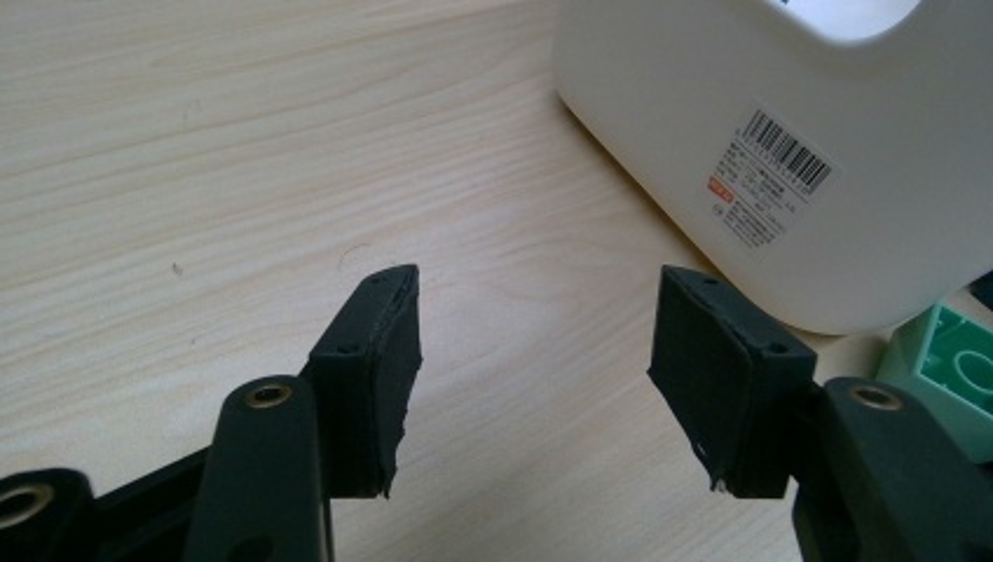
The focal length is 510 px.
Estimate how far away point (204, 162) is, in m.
0.19
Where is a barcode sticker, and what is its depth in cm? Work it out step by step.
Position in the image: (774, 172)
Edge pixels: (728, 148), (801, 214)
Span in pixels = √((801 − 728)² + (214 − 148)²) = 98 px
Actual span ≈ 2.7 cm
Depth = focal length × actual span / span in pixels = 510 × 2.7 / 98 = 14.1 cm
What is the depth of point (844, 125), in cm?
11.4
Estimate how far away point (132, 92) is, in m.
0.21
